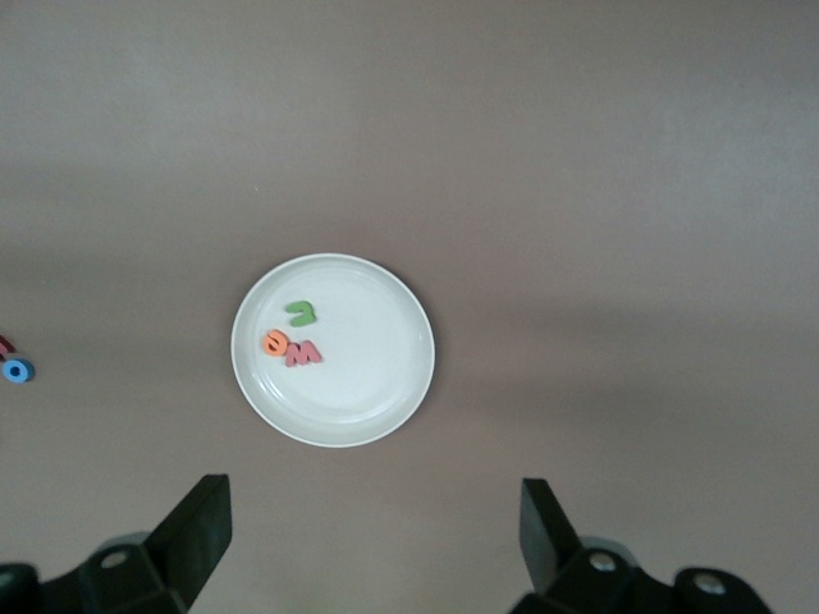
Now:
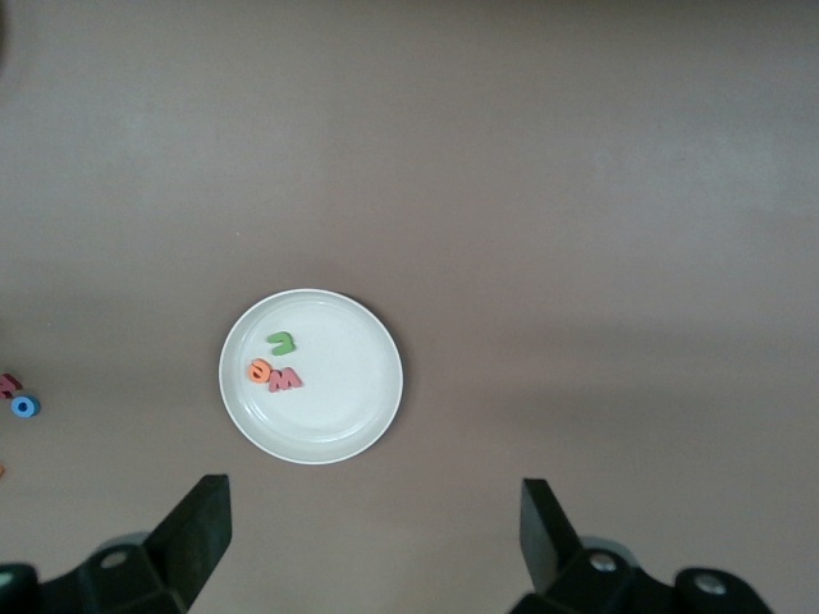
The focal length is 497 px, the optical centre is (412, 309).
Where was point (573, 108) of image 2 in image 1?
[646, 56]
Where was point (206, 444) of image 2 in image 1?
[215, 420]
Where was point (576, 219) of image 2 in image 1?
[639, 186]
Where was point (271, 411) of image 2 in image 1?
[288, 388]
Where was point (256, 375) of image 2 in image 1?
[272, 347]
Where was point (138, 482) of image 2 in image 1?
[141, 458]
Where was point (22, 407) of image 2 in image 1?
[14, 372]
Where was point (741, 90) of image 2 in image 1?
out of view
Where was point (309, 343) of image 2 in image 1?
[331, 314]
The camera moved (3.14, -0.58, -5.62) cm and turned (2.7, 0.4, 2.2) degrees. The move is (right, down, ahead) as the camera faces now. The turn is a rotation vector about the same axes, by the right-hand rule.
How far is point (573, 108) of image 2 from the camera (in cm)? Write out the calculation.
Same point in image 1: (646, 56)
Lens distortion: small
Corrected for the turn = (646, 56) rotated by (-2.7, -0.4, -2.2) degrees = (627, 77)
Disparity in x = 627 − 573 = 54 px
Pixels from centre = 627 − 412 = 215 px
Depth = (focal length × move right − pixels from centre × move ahead) / disparity = (497 × 3.14 − 215 × (-5.62)) / 54 = (1560.58 − (-1208.3)) / 54 = 2768.88 / 54 = 51.3 cm
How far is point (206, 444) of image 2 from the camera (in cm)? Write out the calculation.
Same point in image 1: (215, 420)
Lens distortion: small
Corrected for the turn = (215, 420) rotated by (-2.7, -0.4, -2.2) degrees = (213, 453)
Disparity in y = 453 − 444 = 9 px, too small to triangulate
Depth by eye ≈ 57.4 cm
